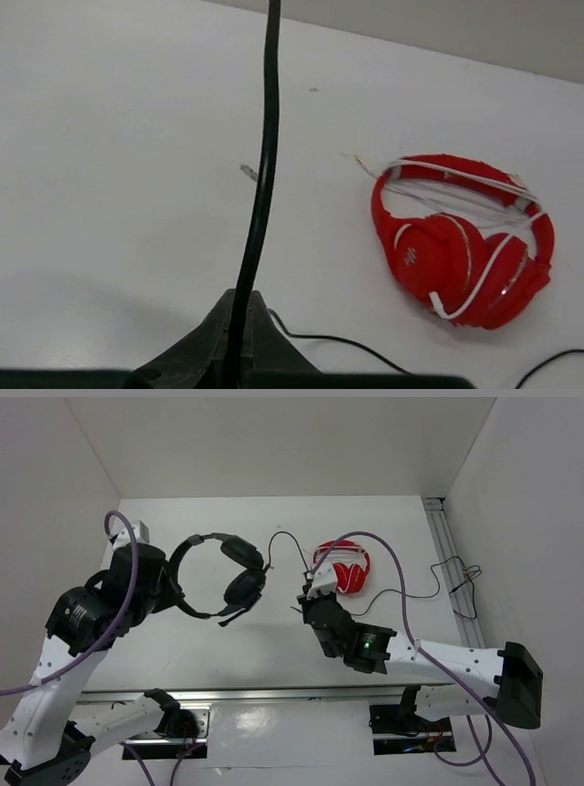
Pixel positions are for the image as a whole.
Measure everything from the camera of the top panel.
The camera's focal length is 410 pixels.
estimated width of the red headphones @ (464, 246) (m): 0.195
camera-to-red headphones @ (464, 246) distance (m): 0.340
